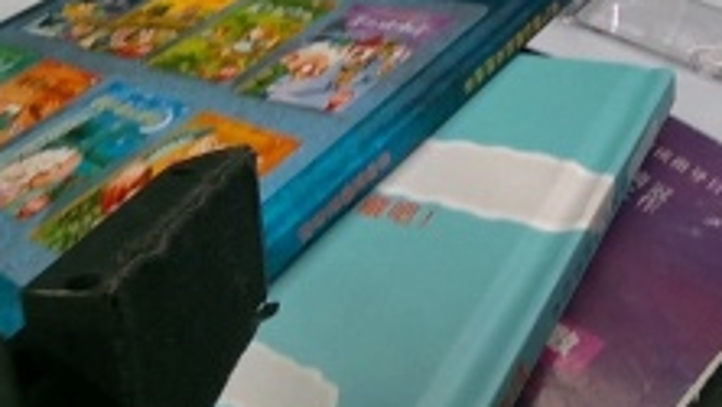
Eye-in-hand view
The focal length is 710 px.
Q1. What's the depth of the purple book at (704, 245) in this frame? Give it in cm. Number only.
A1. 15.4

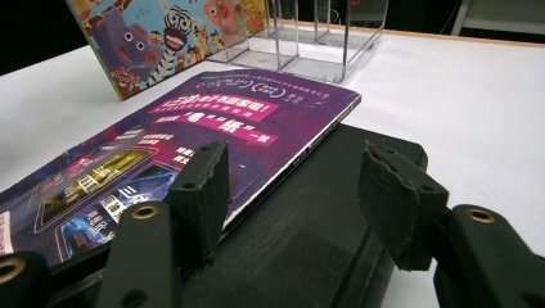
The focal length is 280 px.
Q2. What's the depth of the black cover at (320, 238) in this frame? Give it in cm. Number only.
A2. 12.2

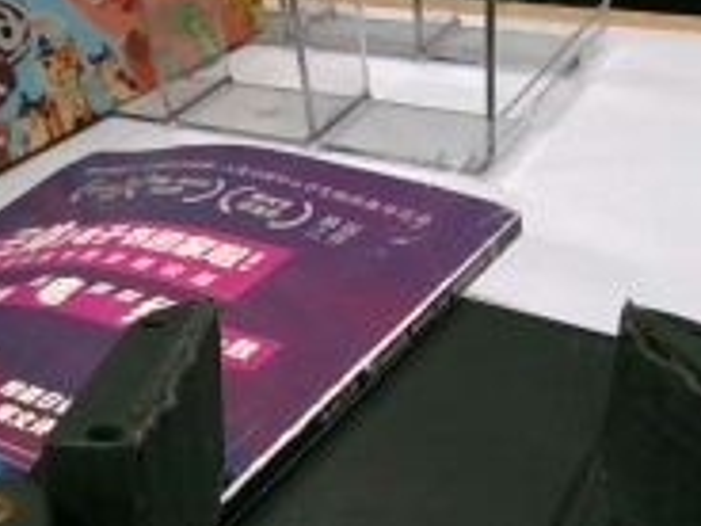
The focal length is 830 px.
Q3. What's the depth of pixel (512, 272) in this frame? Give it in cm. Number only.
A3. 26.6

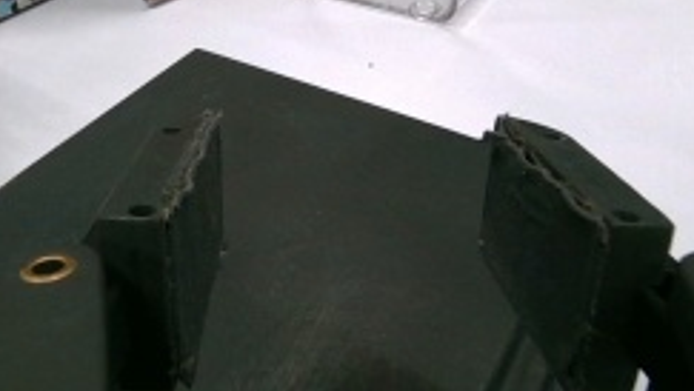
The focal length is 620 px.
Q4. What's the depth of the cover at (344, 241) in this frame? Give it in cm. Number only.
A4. 15.2

